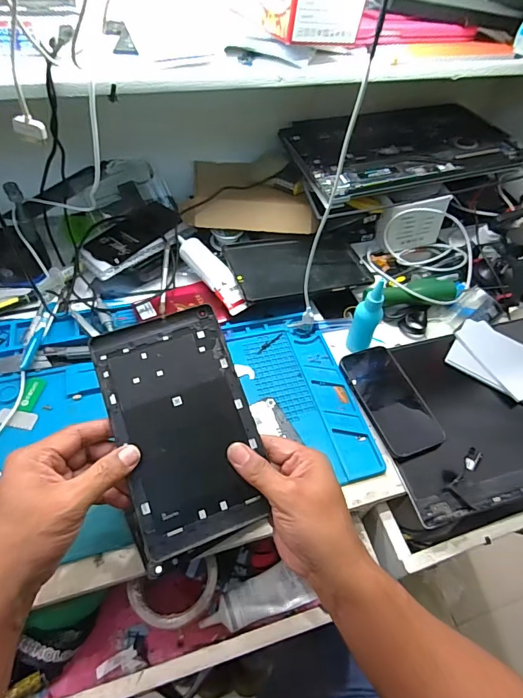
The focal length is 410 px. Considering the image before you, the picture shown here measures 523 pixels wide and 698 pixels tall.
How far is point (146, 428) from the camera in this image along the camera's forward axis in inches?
14.64

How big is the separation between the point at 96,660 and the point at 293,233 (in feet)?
1.999

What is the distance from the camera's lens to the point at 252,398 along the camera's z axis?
506 millimetres

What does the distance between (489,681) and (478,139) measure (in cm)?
72.5

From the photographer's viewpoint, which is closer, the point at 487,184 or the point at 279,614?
the point at 279,614

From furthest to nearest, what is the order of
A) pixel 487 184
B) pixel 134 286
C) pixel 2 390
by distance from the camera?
pixel 487 184 > pixel 134 286 > pixel 2 390

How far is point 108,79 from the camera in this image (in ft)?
1.412

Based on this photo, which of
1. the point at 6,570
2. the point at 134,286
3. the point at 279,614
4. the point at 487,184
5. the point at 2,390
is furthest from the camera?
the point at 487,184

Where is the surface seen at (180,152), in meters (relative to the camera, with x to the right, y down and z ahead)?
(-0.146, -0.356, 0.737)

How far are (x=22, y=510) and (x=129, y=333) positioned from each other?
0.561 ft

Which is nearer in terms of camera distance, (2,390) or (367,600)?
(367,600)

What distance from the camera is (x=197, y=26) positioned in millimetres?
494

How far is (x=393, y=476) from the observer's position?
46.3 cm

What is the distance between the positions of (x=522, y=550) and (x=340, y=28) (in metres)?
1.258

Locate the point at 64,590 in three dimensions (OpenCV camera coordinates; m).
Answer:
(-0.185, 0.226, 0.380)

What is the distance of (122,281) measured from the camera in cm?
60.2

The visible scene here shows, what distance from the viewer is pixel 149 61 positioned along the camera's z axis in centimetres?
45.1

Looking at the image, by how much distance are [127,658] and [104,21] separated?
2.373 ft

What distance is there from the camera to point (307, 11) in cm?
42.8

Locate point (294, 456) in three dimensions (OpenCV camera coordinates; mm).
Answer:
(30, 97, 368)

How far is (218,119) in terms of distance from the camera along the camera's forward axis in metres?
0.703

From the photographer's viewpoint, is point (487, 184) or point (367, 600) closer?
point (367, 600)

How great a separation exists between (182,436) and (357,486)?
0.701 feet
